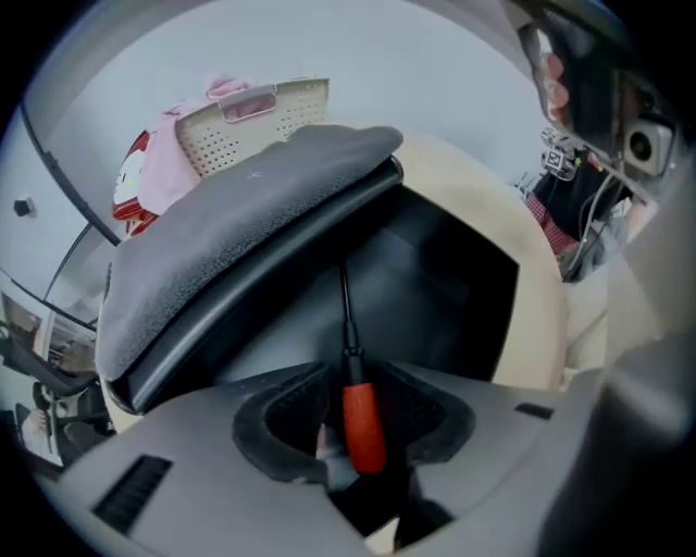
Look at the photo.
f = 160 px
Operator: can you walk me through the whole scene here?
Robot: a fisheye view looks past grey gripper jaws at a screwdriver with an orange-red handle, in front of a dark open container with a grey fuzzy cover on its raised lid. it sits on a round, pale surface, and behind it there's a cream basket with holes in it and some pink fabric. the wall is light, and there's some clutter off to both sides.
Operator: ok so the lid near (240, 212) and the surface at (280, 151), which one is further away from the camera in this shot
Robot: The surface at (280, 151) is the more distant one.
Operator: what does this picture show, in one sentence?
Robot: a gripper's view of a screwdriver held over an open black container with a grey fuzzy lid, with a cream basket in the background.
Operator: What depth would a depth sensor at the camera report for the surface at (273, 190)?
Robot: Looks like 3in.
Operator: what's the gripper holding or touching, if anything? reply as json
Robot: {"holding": "screwdriver with an orange-red handle"}
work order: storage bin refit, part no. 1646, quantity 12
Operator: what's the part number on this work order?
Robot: the part number is 1646.
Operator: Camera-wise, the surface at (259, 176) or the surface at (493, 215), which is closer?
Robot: That would be the surface at (259, 176).
